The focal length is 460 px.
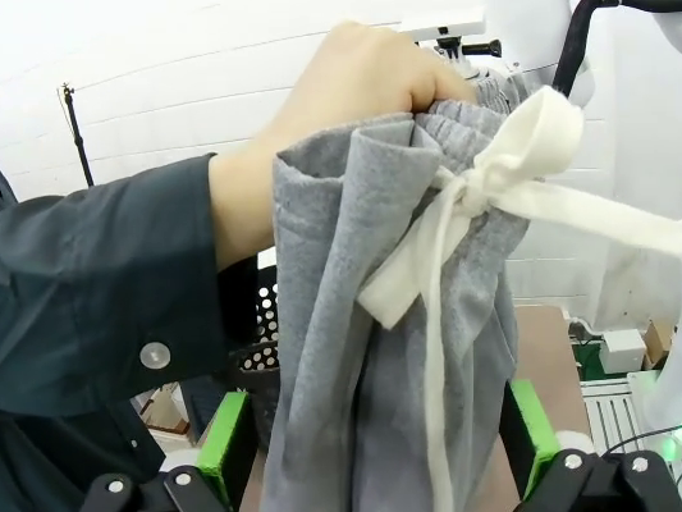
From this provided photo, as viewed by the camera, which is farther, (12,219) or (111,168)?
(111,168)

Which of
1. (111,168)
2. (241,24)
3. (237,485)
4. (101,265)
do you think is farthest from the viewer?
(111,168)

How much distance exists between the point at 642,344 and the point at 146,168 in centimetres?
219.5

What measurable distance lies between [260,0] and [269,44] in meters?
0.175

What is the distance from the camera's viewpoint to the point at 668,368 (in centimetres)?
63.5

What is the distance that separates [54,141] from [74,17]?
672 millimetres

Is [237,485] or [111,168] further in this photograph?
[111,168]

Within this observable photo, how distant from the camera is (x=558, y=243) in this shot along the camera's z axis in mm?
1693

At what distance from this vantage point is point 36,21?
1696 mm

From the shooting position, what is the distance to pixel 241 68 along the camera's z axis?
1673mm

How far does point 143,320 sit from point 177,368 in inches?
1.09

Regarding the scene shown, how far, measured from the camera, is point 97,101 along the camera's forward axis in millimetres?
1865

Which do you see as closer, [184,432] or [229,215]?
[229,215]

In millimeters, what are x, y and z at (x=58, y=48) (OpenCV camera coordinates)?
(-1347, -988, 1757)

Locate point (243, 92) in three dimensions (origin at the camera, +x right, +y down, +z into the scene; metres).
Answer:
(-0.383, -0.644, 1.723)

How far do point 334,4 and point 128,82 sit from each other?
0.975 meters

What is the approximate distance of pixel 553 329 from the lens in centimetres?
77.3

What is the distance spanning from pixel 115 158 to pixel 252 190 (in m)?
2.145

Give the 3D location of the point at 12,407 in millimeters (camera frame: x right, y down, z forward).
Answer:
(-155, 73, 172)

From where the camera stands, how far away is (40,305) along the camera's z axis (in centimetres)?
16.2

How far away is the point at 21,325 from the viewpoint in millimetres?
164

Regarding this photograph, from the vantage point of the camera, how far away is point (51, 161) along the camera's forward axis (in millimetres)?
2087

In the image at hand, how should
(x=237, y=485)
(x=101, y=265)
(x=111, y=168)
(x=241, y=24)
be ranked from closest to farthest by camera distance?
(x=237, y=485) → (x=101, y=265) → (x=241, y=24) → (x=111, y=168)
